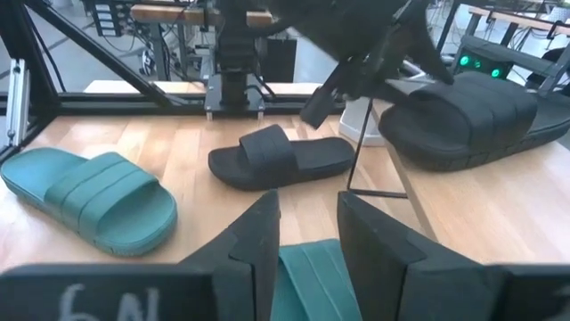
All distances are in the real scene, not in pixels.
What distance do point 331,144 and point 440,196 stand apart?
0.285 m

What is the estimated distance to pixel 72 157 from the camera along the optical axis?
1.361 feet

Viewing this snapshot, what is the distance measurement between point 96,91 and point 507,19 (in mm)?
3614

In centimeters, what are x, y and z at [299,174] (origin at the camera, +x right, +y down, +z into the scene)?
(2.3, 2.4, 44.4)

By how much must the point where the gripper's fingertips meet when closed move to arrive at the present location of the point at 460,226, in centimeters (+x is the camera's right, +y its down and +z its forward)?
(11.4, 2.9, 9.4)

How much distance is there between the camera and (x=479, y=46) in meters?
3.037

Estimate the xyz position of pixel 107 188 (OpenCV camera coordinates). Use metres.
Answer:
(-0.207, 0.035, 0.336)

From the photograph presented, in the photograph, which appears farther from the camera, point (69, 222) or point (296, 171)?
point (296, 171)

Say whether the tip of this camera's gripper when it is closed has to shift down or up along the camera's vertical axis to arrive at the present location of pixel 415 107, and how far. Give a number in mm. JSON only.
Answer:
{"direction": "up", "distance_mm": 66}

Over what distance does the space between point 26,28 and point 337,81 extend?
0.550m

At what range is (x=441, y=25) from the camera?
3624 millimetres

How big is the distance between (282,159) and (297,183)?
0.053 meters

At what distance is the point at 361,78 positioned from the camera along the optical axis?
0.829ft

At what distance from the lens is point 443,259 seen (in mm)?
61

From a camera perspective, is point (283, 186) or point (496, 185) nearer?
point (496, 185)

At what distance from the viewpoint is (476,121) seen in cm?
23.7

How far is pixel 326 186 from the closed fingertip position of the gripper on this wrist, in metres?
0.354

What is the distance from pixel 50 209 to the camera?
0.337m

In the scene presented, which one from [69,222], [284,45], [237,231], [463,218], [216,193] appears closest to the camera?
[237,231]

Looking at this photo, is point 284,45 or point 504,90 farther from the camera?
point 284,45

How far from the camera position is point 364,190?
1.484ft

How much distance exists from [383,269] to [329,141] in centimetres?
45.0

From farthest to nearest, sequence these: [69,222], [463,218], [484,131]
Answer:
[69,222]
[484,131]
[463,218]

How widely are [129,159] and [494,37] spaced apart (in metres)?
4.017

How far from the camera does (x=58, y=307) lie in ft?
0.116

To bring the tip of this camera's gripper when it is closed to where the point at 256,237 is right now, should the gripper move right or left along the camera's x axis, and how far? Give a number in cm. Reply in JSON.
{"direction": "left", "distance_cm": 1.7}

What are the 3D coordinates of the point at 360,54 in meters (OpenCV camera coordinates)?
(0.065, -0.090, 0.250)
